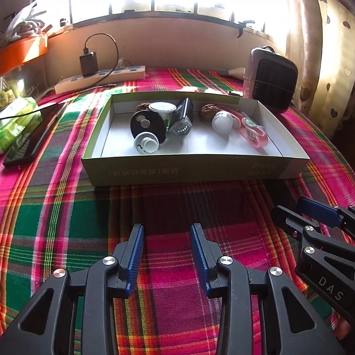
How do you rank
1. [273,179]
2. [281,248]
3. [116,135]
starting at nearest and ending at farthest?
[281,248] < [273,179] < [116,135]

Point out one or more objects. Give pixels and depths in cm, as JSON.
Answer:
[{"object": "plaid tablecloth", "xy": [30, 232], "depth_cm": 10.7}]

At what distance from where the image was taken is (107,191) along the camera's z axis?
14.7cm

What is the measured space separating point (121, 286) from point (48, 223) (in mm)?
110

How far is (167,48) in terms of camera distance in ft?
1.458

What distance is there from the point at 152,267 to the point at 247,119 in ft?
0.714

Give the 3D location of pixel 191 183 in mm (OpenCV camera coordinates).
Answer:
(14, 6, 162)

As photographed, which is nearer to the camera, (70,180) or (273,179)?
(70,180)

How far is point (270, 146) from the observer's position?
21.7 cm

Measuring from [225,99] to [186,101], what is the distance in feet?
0.239

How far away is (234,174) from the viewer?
15.8 centimetres

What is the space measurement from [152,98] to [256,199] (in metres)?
0.195

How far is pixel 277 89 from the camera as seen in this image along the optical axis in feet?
0.864

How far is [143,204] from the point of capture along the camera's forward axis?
5.60 inches

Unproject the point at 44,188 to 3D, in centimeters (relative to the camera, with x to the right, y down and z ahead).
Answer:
(-14.4, 1.1, 14.1)

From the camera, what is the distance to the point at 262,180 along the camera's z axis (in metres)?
0.174

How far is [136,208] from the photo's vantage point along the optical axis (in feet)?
0.455

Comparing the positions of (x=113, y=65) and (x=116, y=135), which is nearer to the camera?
(x=116, y=135)
